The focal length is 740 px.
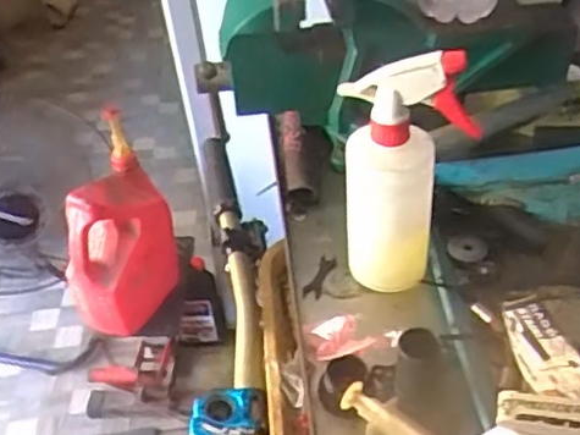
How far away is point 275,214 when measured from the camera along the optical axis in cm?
114.0

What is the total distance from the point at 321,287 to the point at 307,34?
0.261 m

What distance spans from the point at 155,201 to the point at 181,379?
1.816 ft

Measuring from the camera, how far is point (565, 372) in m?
0.453

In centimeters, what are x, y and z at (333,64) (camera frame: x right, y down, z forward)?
(4.5, -15.6, 75.6)

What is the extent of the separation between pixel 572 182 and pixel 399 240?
231mm

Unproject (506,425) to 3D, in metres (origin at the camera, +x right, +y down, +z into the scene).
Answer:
(0.129, 0.124, 0.438)

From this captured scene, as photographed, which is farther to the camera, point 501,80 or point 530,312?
point 501,80

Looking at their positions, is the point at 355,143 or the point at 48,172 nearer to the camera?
the point at 355,143

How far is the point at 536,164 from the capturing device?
2.441 ft

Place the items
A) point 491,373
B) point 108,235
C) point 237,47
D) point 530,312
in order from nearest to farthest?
point 530,312, point 491,373, point 237,47, point 108,235

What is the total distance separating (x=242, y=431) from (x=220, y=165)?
1.317 feet

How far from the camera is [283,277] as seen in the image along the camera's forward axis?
0.823 meters

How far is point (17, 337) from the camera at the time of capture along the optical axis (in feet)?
6.169

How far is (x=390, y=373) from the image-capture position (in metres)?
0.580

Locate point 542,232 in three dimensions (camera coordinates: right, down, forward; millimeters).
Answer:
(236, 14, 682)

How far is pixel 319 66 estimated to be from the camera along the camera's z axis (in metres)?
0.758

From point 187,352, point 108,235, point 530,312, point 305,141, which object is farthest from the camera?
point 187,352

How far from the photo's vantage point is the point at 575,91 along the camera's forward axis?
2.713 ft

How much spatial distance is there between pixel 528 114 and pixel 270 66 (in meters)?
0.287

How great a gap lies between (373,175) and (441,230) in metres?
0.135

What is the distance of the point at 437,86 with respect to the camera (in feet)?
1.787

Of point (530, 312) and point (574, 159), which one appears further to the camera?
point (574, 159)
